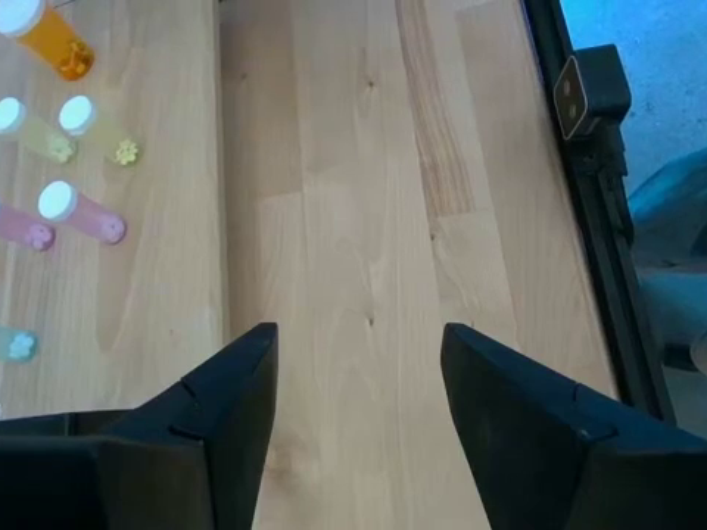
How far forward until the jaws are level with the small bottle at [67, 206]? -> 21.1 centimeters
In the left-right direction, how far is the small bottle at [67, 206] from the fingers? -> 17.5 centimeters left
